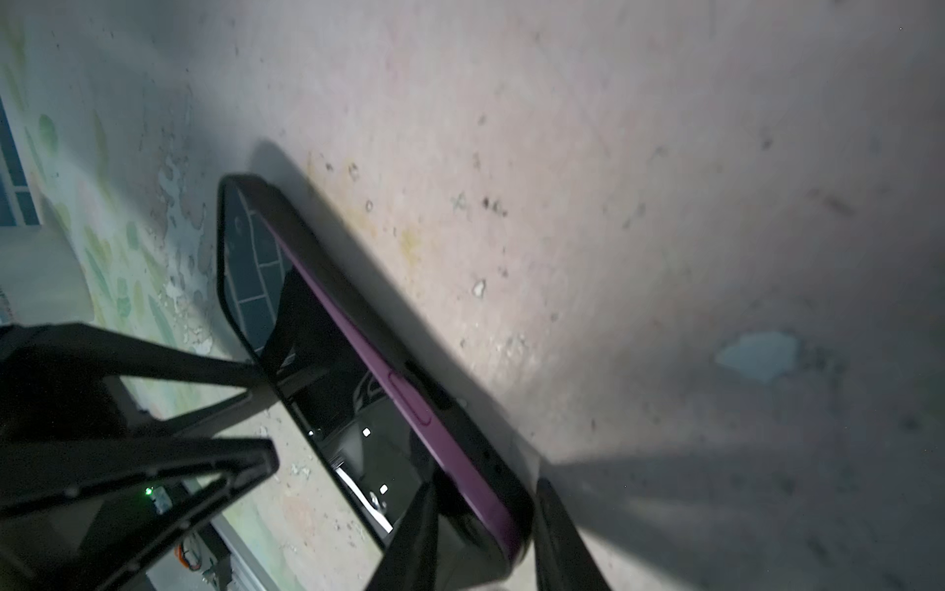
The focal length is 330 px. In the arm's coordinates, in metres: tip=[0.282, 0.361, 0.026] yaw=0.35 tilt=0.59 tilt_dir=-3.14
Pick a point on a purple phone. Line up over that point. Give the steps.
Purple phone: at (382, 423)
Spot straight below the gripper: (476, 500)
Offset right in the picture ≈ -0.036 m
Offset up in the picture ≈ 0.011 m
Picture right, in the arm's axes = (cos(yaw), sin(yaw)) = (cos(0.35), sin(0.35)) = (0.939, 0.343)
Picture up, in the arm's axes = (-sin(yaw), cos(yaw)) = (-0.343, 0.939)
Move = offset right * picture right + offset up * picture up = -0.036 * (0.939, 0.343) + 0.011 * (-0.343, 0.939) = (-0.038, -0.002) m
Goal = tip + move = (0.282, 0.361) + (-0.038, -0.002) = (0.244, 0.359) m
Distance to move = sqrt((-0.038)^2 + (-0.002)^2) = 0.038 m
Lined up before the move (within 0.02 m)? 0.038 >= 0.02, so no
